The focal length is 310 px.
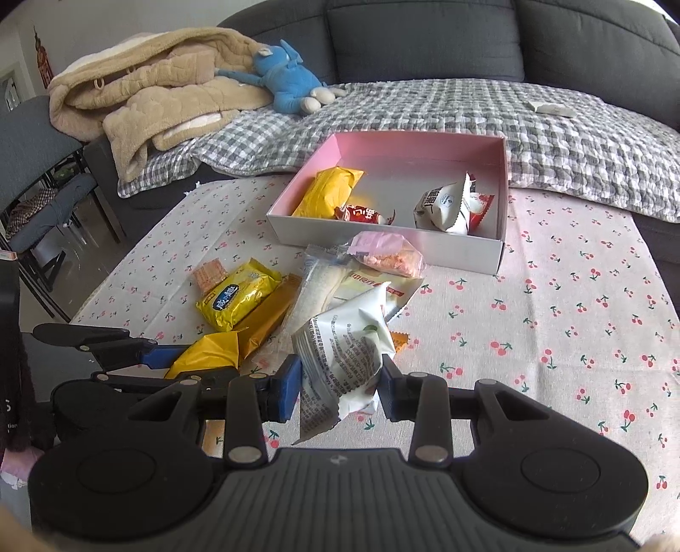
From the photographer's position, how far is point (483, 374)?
210 mm

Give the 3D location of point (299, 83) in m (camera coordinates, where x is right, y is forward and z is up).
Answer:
(-0.098, 0.698, 0.535)

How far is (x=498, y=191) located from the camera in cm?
33.3

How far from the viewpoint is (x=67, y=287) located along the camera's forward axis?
135.8cm

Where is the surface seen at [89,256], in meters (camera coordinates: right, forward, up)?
(-1.762, 1.741, 0.227)

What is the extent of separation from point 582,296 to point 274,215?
0.341 m

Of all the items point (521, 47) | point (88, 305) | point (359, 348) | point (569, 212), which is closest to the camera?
point (359, 348)

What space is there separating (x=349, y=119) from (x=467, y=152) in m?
0.236

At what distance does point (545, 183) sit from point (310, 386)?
396 millimetres

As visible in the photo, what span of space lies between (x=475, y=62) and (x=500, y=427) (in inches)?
36.45

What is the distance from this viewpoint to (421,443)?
60mm

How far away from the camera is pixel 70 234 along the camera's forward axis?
6.208 feet

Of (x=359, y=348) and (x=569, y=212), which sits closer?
(x=359, y=348)

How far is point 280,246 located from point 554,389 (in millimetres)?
329

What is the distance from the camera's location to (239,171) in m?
0.557

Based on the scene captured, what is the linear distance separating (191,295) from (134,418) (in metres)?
0.314

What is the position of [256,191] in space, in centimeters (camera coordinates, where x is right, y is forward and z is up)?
(-13.6, 50.8, 16.4)

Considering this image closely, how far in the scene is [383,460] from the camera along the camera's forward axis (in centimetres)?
5.5

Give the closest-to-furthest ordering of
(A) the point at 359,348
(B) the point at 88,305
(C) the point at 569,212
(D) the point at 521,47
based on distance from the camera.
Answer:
(A) the point at 359,348, (C) the point at 569,212, (B) the point at 88,305, (D) the point at 521,47

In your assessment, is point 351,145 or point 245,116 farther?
point 245,116

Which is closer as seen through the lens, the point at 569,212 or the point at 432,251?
the point at 432,251

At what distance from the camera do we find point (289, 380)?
0.355 ft

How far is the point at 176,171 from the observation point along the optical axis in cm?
65.3
